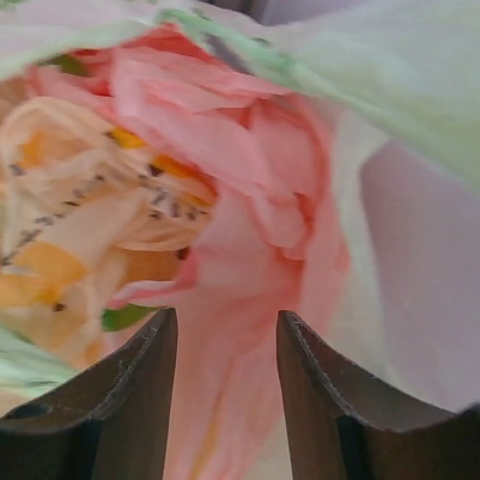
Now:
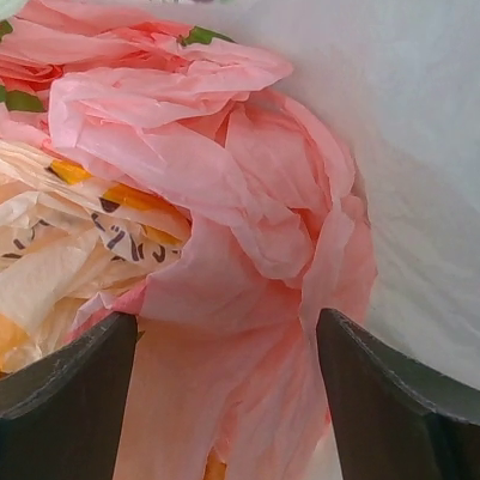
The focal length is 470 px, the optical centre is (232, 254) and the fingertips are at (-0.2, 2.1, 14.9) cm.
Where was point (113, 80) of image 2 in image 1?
[161, 63]
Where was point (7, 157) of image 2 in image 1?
[76, 118]
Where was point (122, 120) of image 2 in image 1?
[176, 101]
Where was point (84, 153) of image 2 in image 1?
[141, 124]
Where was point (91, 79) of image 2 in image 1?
[148, 62]
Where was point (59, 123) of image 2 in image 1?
[125, 96]
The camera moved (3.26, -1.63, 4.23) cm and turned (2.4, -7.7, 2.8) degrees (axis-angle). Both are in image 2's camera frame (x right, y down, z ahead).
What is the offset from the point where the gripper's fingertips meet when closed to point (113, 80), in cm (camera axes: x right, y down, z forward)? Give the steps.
Same point in image 1: (161, 63)
Lens distortion: small
Corrected for the turn = (161, 63) rotated by (-2.4, 7.7, -2.8) degrees = (217, 90)
Disparity in x = 217 - 113 = 104 px
Pixels from centre = 217 - 232 = -15 px
Depth = (focal length * move right - pixels from centre * move ahead) / disparity = (470 * 3.26 - (-15) * 4.23) / 104 = (1532.2 - (-63.45)) / 104 = 1595.65 / 104 = 15.3 cm
Right of the camera = (x - centre x) * depth / focal length = (113 - 232) * 15.3 / 470 = -3.9 cm
Down from the camera = (y - centre y) * depth / focal length = (80 - 254) * 15.3 / 470 = -5.7 cm
Offset = (right, down, depth) - fingertips = (-3.9, -5.7, 15.3) - (-0.2, 2.1, 14.9) = (-3.7, -7.8, 0.4) cm
Between the fingers? no
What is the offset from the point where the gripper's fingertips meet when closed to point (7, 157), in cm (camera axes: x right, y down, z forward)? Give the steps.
Same point in image 1: (76, 118)
Lens distortion: small
Corrected for the turn = (76, 118) rotated by (-2.4, 7.7, -2.8) degrees = (139, 149)
Disparity in x = 139 - 7 = 132 px
Pixels from centre = 139 - 232 = -93 px
Depth = (focal length * move right - pixels from centre * move ahead) / disparity = (470 * 3.26 - (-93) * 4.23) / 132 = (1532.2 - (-393.39)) / 132 = 1925.59 / 132 = 14.6 cm
Right of the camera = (x - centre x) * depth / focal length = (7 - 232) * 14.6 / 470 = -7.0 cm
Down from the camera = (y - centre y) * depth / focal length = (157 - 254) * 14.6 / 470 = -3.0 cm
Offset = (right, down, depth) - fingertips = (-7.0, -3.0, 14.6) - (-0.2, 2.1, 14.9) = (-6.8, -5.1, -0.3) cm
Between the fingers? no
